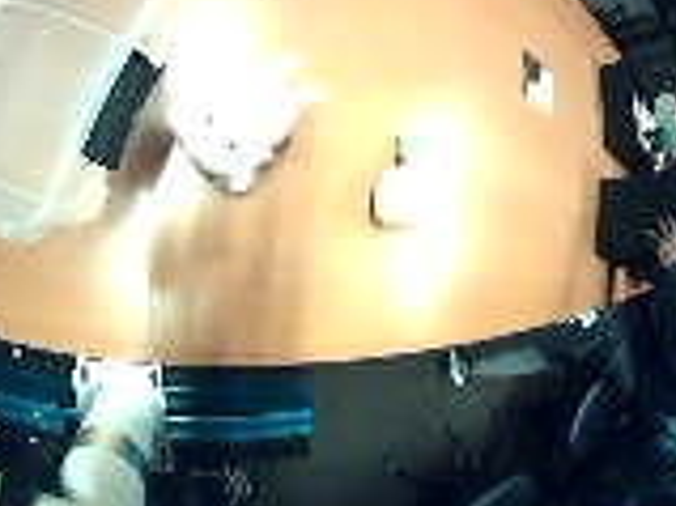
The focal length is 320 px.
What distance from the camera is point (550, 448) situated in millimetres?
1879

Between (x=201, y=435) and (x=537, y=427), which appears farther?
(x=537, y=427)

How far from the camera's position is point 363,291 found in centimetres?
52.2

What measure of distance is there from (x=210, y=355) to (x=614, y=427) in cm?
242.7

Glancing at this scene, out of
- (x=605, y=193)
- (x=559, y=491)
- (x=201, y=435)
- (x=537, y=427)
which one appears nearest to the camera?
(x=201, y=435)

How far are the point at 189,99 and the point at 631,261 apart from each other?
126.0cm

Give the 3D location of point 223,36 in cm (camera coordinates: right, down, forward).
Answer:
(-18.8, -31.3, 41.2)

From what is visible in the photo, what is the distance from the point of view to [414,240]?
1.822ft

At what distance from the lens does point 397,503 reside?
146.4 centimetres

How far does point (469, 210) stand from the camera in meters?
0.607

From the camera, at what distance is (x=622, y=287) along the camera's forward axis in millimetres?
976

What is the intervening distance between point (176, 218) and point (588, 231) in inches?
43.89

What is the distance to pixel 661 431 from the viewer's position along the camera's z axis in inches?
42.94

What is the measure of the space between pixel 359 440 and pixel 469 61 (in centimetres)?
152.8

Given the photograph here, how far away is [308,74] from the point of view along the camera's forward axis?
1.530 ft

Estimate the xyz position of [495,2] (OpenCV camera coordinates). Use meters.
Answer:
(0.384, -0.680, 0.625)

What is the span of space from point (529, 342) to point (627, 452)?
103.8 cm

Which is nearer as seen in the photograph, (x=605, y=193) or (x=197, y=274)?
(x=197, y=274)

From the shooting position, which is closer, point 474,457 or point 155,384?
point 155,384

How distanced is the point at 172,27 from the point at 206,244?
319 mm

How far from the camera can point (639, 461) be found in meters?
1.085

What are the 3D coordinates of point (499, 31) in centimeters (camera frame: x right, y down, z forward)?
(38.8, -57.7, 63.2)

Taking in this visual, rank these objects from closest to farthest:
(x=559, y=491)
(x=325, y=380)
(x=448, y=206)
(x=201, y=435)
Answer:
(x=201, y=435) → (x=448, y=206) → (x=325, y=380) → (x=559, y=491)
